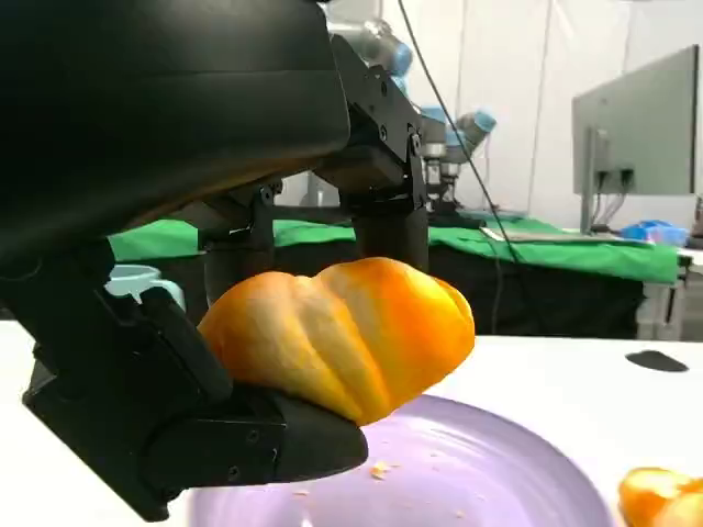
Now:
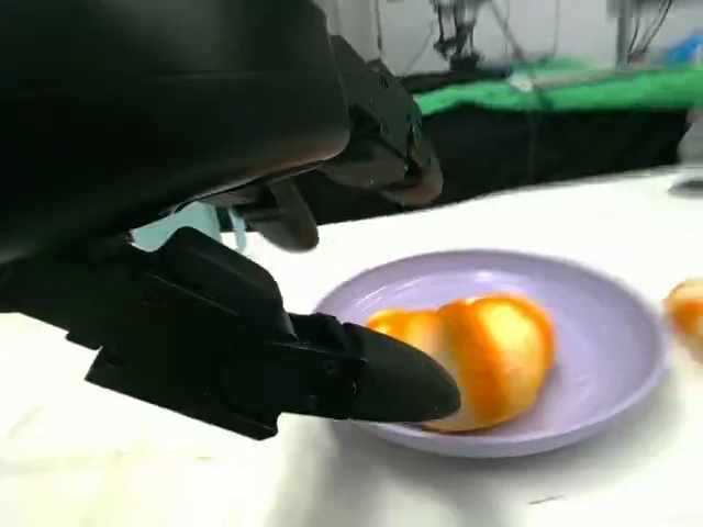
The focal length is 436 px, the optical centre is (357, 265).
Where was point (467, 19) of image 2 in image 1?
[450, 170]
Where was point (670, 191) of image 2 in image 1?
[628, 360]
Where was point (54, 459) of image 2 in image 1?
out of view
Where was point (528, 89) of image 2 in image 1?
[500, 239]
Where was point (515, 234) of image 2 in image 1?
[471, 381]
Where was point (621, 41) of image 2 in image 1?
[585, 213]
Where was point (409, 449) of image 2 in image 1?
out of view
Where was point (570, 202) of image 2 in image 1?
[530, 355]
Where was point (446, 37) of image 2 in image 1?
[431, 183]
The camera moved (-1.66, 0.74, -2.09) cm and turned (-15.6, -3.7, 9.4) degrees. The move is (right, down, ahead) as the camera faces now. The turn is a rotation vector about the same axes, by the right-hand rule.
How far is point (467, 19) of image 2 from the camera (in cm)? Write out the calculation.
In image 1: (450, 170)
Lens distortion: small
Corrected for the turn = (450, 170) rotated by (15.6, 3.7, -9.4) degrees = (462, 13)
Shift in y = 13 − 19 = -6 px, too small to triangulate
Depth ≈ 107.1 cm
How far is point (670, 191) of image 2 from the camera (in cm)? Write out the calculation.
In image 1: (628, 360)
Lens distortion: small
Corrected for the turn = (628, 360) rotated by (15.6, 3.7, -9.4) degrees = (669, 192)
Shift in x = 669 − 670 = -1 px, too small to triangulate
Depth ≈ 46.5 cm
